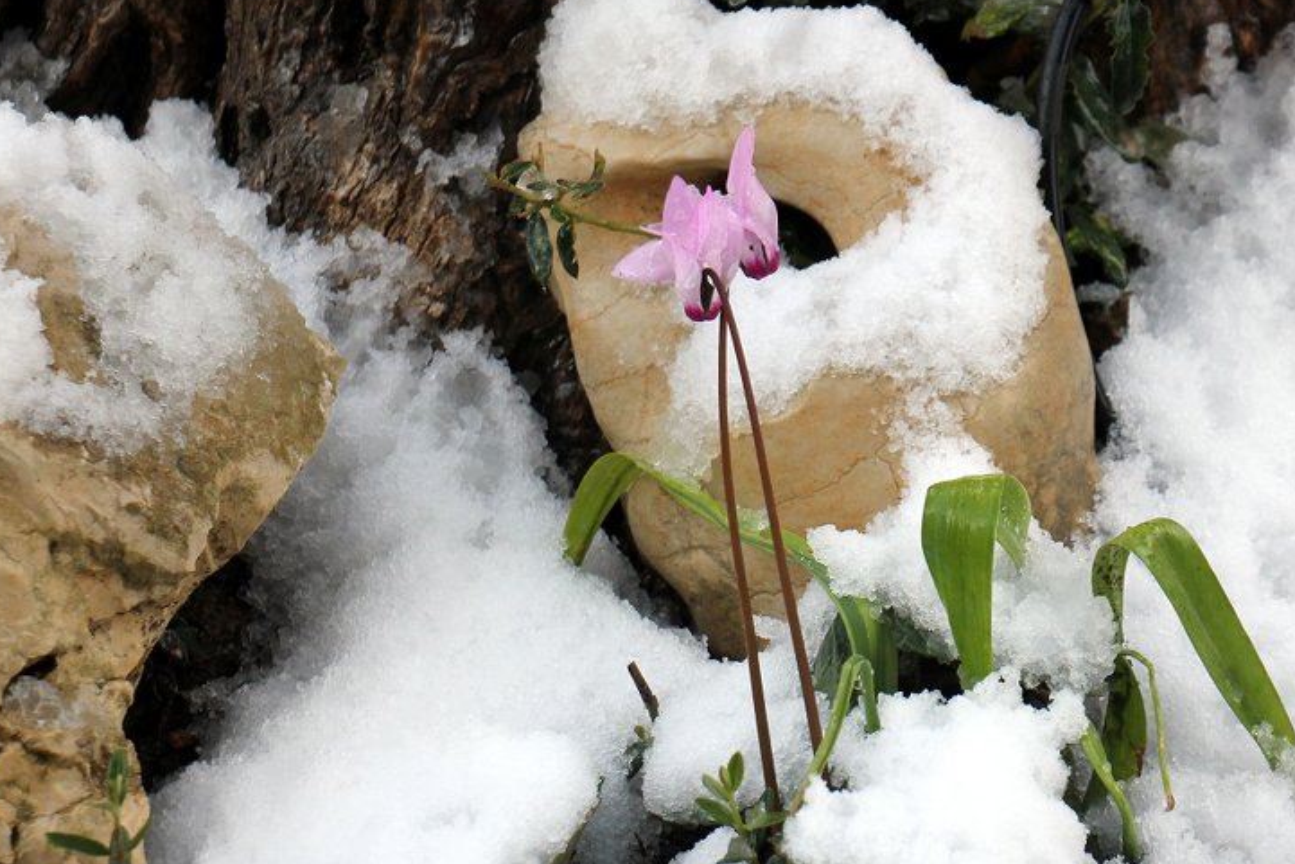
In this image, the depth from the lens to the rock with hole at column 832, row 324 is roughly 50cm.
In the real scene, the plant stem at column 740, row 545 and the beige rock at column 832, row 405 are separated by 5cm, point to point.
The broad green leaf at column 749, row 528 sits 47cm from the camera.
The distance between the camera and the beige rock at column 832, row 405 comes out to 49cm.
